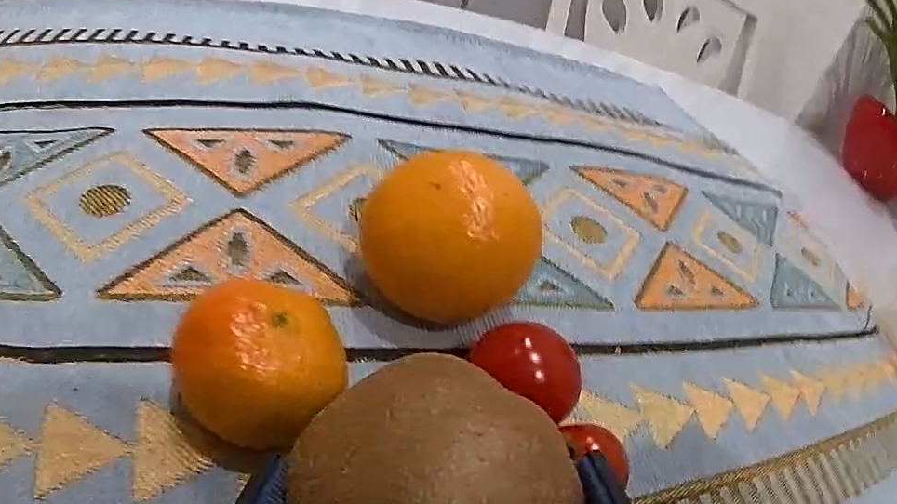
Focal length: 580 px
### I'd like to know the width of the large orange.
5.9 centimeters

### What's the depth of the large orange in this frame?
16.4 centimeters

### depth of the mandarin
12.5 centimeters

### I want to know how far the kiwi is from the camera.
9.3 centimeters

